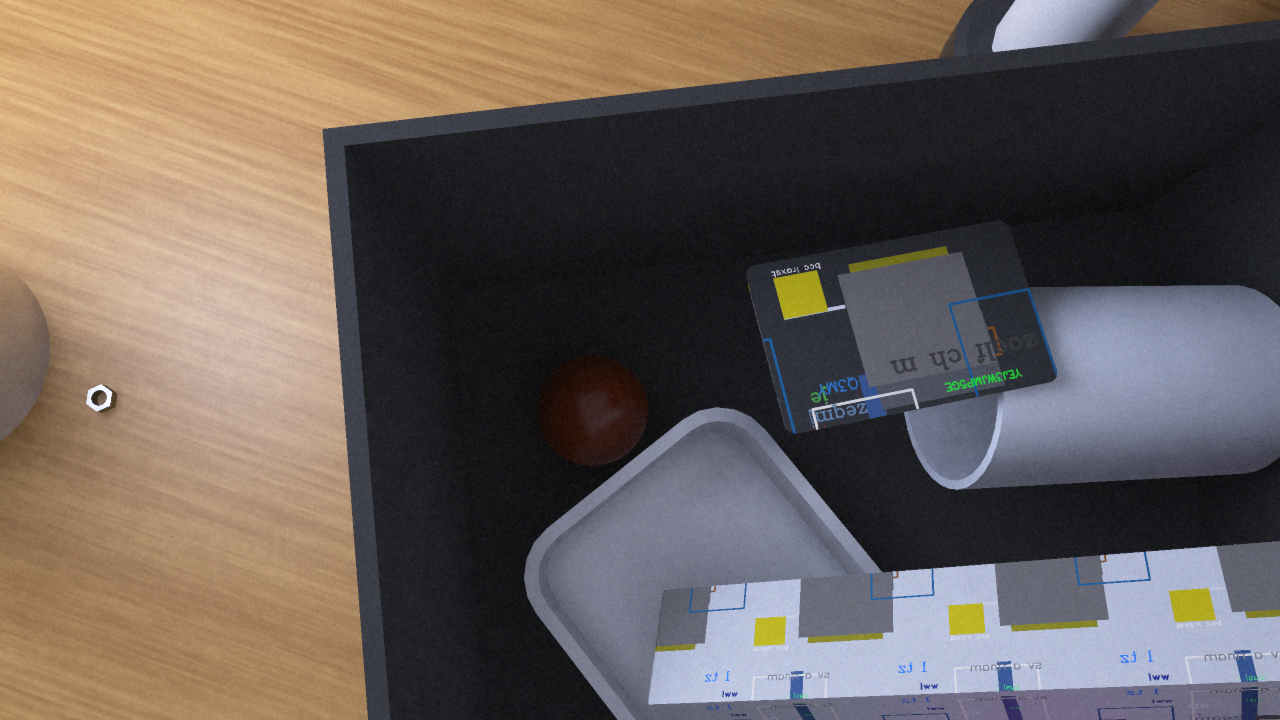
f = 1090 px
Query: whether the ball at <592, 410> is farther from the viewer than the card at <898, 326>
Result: yes
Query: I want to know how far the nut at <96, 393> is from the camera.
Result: 44.2 centimeters
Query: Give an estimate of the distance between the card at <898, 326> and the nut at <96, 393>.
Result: 32.1 centimeters
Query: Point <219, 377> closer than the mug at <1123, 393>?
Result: no
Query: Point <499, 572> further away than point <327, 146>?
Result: yes
